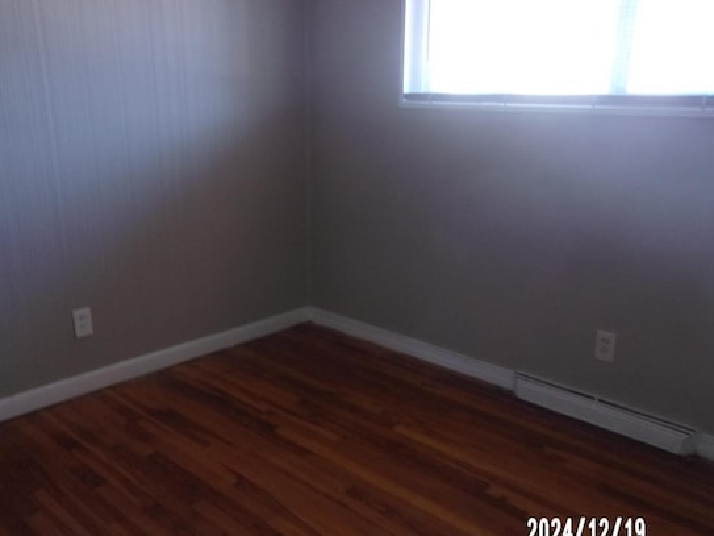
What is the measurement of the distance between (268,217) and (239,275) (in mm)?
319

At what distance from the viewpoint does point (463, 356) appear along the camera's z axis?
267cm

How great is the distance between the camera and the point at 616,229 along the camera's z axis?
2.14m

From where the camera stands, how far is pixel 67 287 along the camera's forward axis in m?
2.31

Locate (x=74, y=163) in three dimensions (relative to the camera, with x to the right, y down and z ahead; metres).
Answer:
(-1.04, -0.38, 2.26)

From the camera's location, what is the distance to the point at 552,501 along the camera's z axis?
5.92 feet

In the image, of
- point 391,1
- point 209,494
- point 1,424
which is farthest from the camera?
point 391,1

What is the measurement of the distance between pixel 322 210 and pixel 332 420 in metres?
1.22

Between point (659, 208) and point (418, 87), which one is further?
point (418, 87)

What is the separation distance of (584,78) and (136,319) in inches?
77.3

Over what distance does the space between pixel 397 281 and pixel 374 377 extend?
49 centimetres

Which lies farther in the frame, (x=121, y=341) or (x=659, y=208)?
(x=121, y=341)

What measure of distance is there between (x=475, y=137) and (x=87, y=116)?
148 centimetres

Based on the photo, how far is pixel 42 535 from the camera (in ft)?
5.35

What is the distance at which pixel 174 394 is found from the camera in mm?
2447

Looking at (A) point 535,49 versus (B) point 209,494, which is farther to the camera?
(A) point 535,49

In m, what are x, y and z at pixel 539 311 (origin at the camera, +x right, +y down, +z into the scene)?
(0.71, 0.17, 2.40)

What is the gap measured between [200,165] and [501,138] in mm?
1266

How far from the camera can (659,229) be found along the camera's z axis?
2.04 meters

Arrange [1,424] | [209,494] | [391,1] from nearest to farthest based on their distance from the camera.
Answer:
[209,494]
[1,424]
[391,1]

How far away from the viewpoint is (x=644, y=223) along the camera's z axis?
6.80 feet

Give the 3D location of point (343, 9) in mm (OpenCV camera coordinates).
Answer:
(-60, -1163, 2801)

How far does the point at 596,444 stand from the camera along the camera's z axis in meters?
2.13
